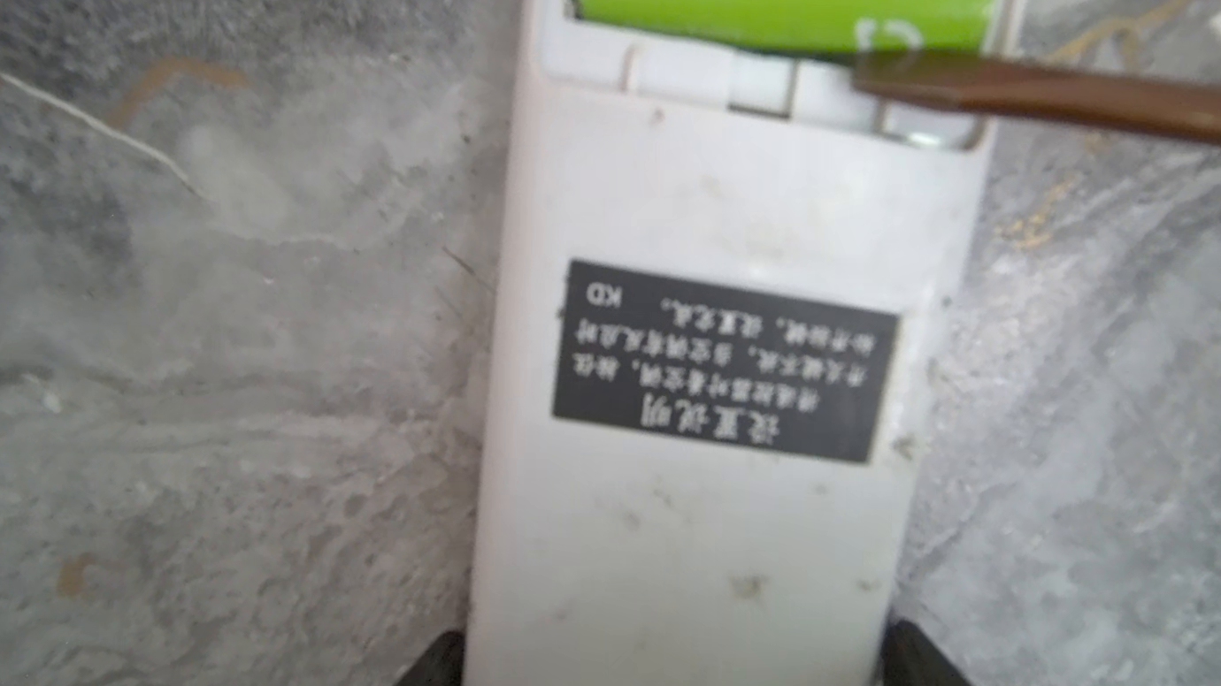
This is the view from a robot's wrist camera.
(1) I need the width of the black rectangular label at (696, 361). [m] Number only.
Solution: 0.017
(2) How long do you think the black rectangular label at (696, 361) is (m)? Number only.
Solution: 0.037
